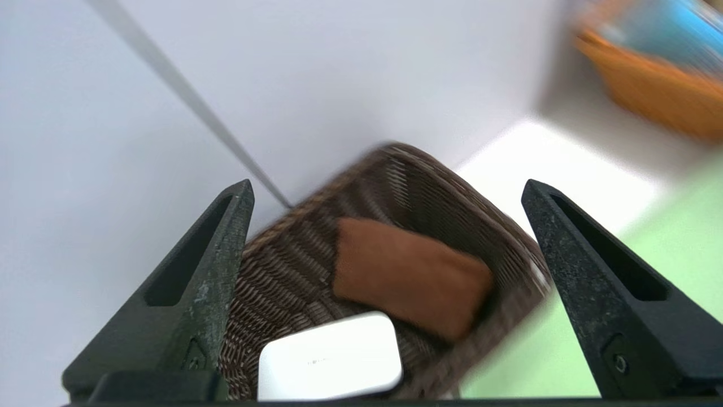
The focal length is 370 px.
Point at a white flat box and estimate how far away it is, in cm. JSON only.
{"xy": [330, 356], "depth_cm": 30.3}
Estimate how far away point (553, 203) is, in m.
0.104
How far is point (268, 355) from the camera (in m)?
0.325
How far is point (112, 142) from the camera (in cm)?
23.5
